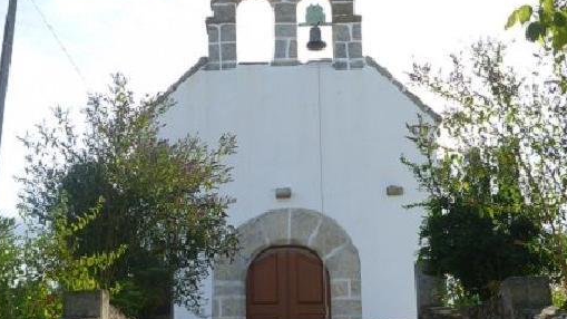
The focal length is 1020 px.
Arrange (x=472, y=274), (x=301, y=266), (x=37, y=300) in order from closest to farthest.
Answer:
(x=37, y=300) < (x=472, y=274) < (x=301, y=266)

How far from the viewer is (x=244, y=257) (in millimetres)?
14623

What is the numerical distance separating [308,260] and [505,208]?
17.0 feet

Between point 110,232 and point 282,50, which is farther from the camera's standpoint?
point 282,50

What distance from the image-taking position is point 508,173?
33.5ft

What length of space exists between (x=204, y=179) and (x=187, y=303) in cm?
171

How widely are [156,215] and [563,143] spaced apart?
448 cm

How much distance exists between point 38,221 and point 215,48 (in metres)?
5.09

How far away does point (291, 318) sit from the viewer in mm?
14813

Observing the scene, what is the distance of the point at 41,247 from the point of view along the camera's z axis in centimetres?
936

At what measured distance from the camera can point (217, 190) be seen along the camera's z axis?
1463 cm

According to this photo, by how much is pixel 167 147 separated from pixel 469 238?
3634mm

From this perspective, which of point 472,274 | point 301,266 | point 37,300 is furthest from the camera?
point 301,266

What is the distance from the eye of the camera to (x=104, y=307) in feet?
31.7

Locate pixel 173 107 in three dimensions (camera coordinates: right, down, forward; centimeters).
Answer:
(-166, -78, 1525)

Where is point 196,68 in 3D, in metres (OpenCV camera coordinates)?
(-1.32, -1.38, 15.48)

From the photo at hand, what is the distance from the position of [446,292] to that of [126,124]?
4.21 m

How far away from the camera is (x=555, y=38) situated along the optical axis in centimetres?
604

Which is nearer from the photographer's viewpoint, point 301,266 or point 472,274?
point 472,274

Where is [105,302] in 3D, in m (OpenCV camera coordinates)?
(-1.71, 1.38, 9.71)

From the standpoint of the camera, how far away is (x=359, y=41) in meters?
15.5

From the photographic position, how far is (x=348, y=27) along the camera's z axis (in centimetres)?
1558
